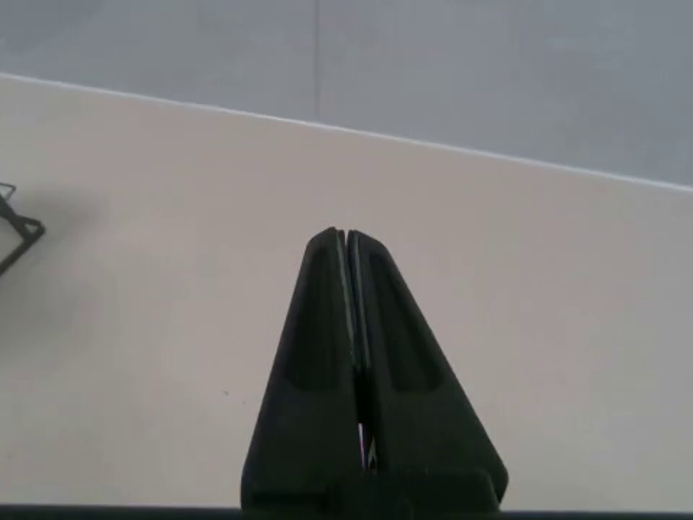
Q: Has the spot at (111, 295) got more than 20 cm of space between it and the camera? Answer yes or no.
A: yes
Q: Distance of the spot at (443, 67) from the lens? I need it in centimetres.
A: Maybe 60.0 cm.
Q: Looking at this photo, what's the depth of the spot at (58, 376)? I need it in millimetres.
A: About 422 mm.
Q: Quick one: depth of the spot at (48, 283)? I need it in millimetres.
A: I'd say 503 mm.
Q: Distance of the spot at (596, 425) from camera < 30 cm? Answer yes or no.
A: no
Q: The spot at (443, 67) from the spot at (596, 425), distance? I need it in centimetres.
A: About 43.5 cm.
